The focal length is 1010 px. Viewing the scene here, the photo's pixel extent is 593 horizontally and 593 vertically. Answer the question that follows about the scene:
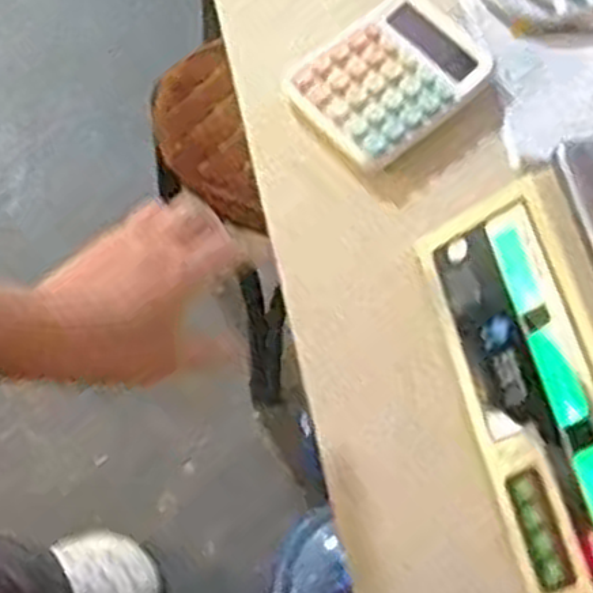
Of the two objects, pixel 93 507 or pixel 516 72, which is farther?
pixel 93 507

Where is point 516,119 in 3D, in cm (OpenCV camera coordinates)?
(16.6, -13.4, 75.6)

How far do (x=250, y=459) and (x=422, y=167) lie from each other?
739 millimetres

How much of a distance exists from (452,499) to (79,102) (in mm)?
1203

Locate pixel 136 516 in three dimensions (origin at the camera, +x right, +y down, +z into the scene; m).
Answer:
(-0.212, 0.290, 1.391)

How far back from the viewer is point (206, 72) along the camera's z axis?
1.152 metres

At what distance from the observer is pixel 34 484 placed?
55.06 inches

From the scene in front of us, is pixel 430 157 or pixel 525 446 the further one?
pixel 430 157

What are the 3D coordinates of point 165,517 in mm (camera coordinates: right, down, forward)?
(-174, 290, 1386)

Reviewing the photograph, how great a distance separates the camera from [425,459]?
636mm

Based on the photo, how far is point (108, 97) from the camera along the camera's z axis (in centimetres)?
164.5

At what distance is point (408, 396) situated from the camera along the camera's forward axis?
64.8 cm

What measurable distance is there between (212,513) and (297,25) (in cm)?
77.9

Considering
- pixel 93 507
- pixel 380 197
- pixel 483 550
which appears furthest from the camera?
pixel 93 507

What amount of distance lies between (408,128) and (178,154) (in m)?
0.456

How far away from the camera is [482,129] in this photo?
0.754 meters

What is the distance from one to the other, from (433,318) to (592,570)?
0.175m

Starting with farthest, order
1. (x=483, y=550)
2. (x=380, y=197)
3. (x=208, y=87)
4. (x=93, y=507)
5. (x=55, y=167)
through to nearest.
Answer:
1. (x=55, y=167)
2. (x=93, y=507)
3. (x=208, y=87)
4. (x=380, y=197)
5. (x=483, y=550)

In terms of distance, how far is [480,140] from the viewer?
0.750 metres

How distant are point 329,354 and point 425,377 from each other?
65mm

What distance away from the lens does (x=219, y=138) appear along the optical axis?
1127 millimetres

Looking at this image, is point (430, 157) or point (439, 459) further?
point (430, 157)

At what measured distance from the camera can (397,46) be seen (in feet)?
2.498
